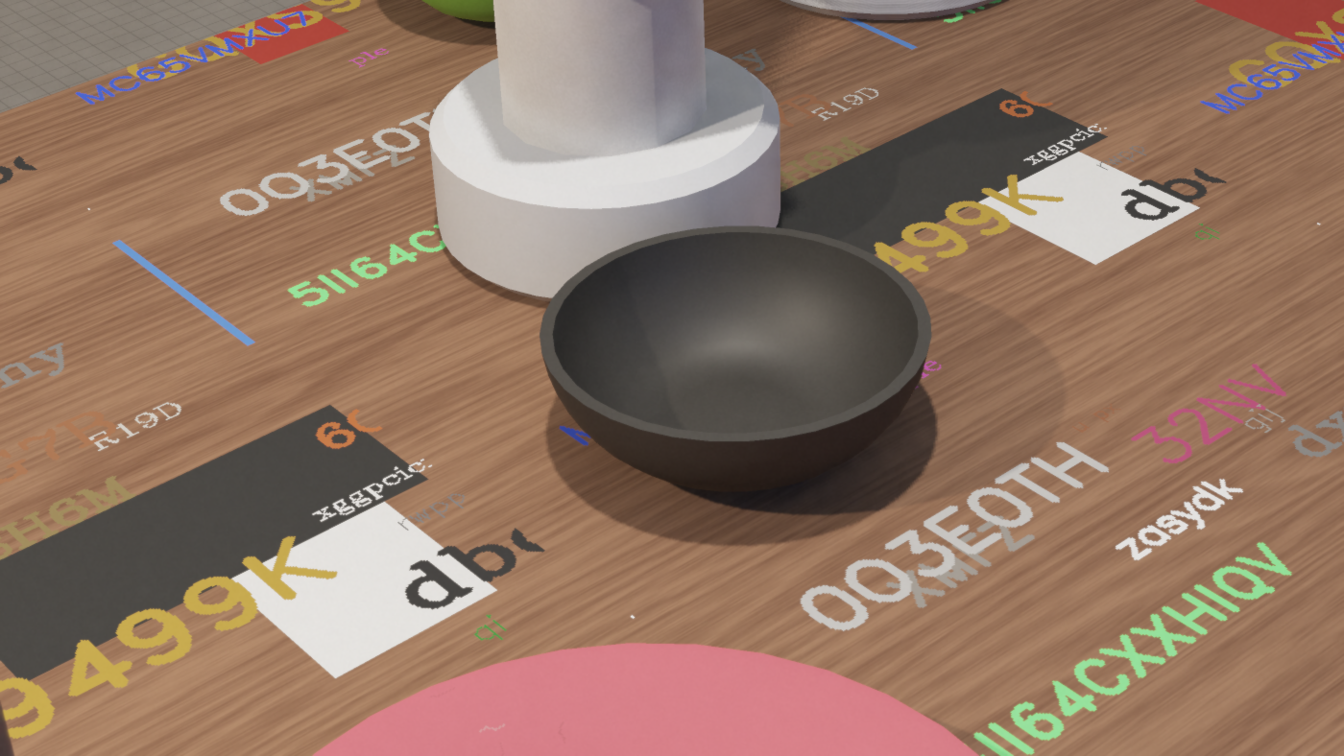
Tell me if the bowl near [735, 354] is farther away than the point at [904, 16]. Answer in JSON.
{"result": false}
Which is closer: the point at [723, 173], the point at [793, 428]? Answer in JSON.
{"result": "point at [793, 428]"}
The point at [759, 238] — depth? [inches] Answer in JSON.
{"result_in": 22}
